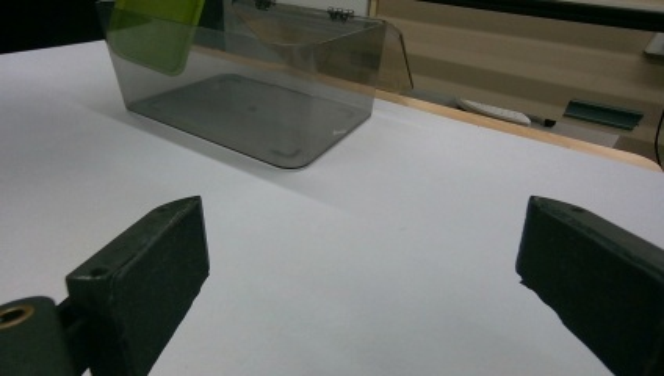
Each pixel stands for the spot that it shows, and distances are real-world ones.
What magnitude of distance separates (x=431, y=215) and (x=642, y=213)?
17.3cm

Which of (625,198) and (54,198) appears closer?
(54,198)

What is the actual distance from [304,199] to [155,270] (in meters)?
0.182

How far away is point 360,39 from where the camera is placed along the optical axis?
0.287 m

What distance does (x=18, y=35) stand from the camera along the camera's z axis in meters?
0.859

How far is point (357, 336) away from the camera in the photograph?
16.3cm

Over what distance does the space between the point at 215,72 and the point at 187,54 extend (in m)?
0.029

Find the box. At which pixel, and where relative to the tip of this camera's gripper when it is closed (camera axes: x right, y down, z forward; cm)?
[259,101], offset (-6.2, -7.1, 14.0)

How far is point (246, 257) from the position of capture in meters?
0.198

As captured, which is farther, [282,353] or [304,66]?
[304,66]

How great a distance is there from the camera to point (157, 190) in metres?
0.244

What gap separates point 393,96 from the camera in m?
0.450

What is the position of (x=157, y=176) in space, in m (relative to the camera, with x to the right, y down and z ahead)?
(-0.132, -0.008, 0.258)

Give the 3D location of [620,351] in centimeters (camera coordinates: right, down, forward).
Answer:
(5.6, 3.2, 6.6)

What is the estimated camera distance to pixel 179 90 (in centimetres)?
29.0

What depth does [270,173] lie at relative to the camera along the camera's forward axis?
0.895ft

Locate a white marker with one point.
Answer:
(497, 112)

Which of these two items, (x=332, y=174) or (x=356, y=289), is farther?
(x=332, y=174)

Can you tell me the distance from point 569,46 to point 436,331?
1.307 m
